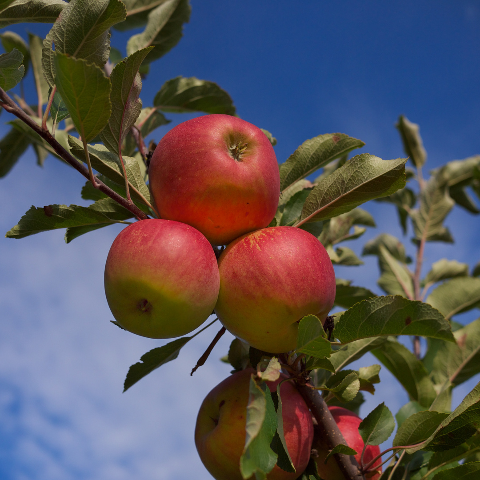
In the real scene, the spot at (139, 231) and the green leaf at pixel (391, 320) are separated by 147 mm, point to point.
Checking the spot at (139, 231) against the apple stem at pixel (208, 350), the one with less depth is the spot at (139, 231).
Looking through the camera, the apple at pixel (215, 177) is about 309 mm away.
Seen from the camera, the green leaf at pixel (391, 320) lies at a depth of 323 mm.
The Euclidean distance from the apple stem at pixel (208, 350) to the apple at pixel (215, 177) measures 106 mm.
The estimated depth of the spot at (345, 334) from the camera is 328 mm.
